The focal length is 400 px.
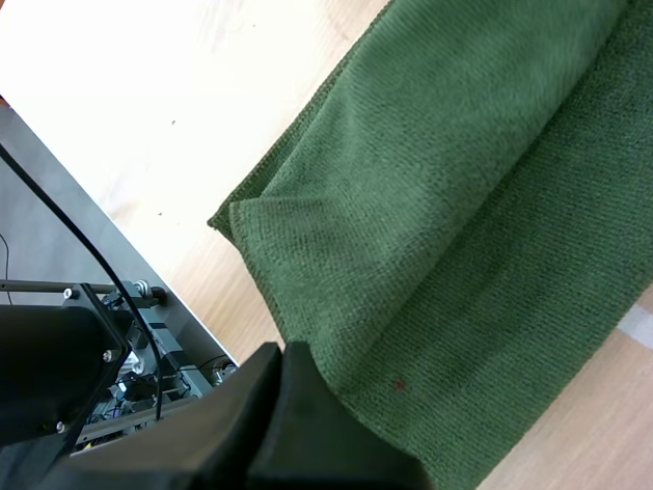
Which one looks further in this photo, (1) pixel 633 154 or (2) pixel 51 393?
(2) pixel 51 393

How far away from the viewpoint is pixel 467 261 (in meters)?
0.17

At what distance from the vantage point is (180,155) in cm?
28.5

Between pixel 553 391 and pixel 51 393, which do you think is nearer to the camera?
pixel 553 391

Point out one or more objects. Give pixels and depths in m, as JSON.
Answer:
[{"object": "layered towel", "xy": [462, 205], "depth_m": 0.175}]

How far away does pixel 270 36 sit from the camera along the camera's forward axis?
0.26 meters

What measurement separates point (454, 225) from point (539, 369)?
67 millimetres

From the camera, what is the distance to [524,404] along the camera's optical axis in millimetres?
158

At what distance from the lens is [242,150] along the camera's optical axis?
0.26 m

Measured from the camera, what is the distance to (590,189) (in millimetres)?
158

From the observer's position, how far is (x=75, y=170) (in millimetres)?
340

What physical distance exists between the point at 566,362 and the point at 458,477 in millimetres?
66

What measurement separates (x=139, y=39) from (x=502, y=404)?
1.175 ft

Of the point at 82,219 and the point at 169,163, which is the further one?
the point at 82,219

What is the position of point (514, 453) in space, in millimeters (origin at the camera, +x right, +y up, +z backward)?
(80, -89, -168)

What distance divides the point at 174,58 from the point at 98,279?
133.3 centimetres

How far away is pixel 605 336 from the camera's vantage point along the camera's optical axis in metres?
0.15

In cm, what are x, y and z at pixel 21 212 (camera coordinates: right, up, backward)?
(-130.6, 14.0, -172.3)
